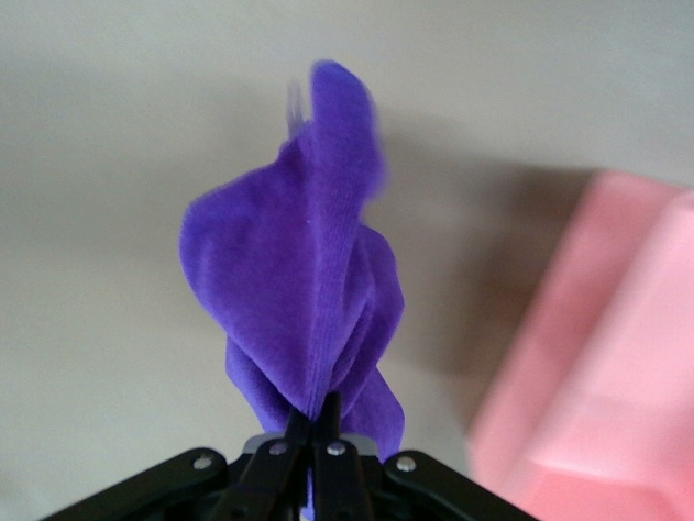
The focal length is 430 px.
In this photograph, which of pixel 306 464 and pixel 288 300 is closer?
pixel 306 464

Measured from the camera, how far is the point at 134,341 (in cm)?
38.9

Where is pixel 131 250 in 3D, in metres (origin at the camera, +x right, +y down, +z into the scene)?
(-0.178, -0.009, 0.349)

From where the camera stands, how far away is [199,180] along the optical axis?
0.323 metres

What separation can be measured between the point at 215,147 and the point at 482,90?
0.635 ft

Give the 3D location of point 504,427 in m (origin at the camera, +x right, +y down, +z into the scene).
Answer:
(0.154, 0.163, 0.413)

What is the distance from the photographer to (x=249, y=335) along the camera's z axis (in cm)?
15.6

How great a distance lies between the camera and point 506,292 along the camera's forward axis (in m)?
0.353

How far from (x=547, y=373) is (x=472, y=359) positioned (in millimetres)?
69

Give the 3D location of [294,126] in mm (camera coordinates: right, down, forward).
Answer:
(-38, -95, 304)

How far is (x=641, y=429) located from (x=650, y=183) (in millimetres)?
250

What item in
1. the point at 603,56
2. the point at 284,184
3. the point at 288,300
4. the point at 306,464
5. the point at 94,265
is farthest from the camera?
the point at 94,265

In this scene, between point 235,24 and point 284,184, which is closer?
point 284,184

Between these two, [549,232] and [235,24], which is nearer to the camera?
[235,24]

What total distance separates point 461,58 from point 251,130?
0.500 feet

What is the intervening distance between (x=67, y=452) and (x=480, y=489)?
20.22 inches

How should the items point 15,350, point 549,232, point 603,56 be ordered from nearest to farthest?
point 603,56 < point 549,232 < point 15,350

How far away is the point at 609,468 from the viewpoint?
433 mm

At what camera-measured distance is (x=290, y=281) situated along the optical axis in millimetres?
164

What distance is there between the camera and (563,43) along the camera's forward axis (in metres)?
0.275

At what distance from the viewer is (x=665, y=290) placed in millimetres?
343

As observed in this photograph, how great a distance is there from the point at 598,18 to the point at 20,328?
52.4cm

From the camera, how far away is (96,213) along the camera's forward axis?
33.7cm
